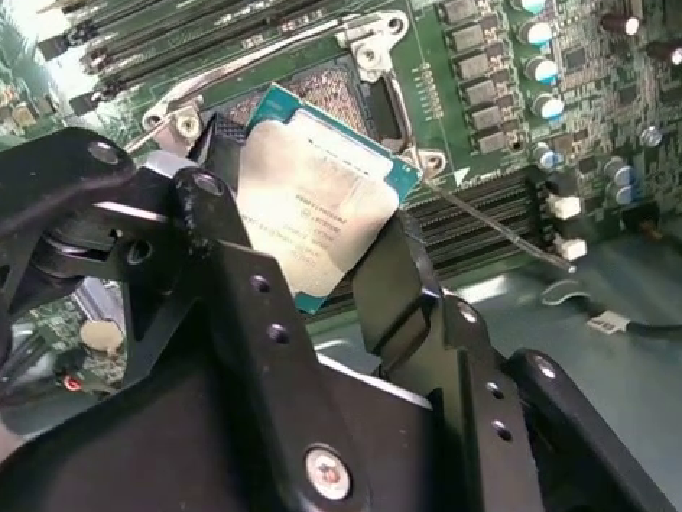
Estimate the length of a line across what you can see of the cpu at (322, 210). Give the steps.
Real size ≈ 4.4 cm
Edges: (241, 145), (369, 247)
Size in the image = √((369 − 241)² + (247 − 145)²) = 164 px
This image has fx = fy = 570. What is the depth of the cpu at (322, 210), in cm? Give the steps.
Depth = focal length × real size / size in the image = 570 × 4.4 / 164 = 15.3 cm
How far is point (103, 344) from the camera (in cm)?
26.1
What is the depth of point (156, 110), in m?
0.215
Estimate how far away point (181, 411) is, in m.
0.071
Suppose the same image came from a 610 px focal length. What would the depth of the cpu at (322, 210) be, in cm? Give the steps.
Depth = focal length × real size / size in the image = 610 × 4.4 / 164 = 16.4 cm
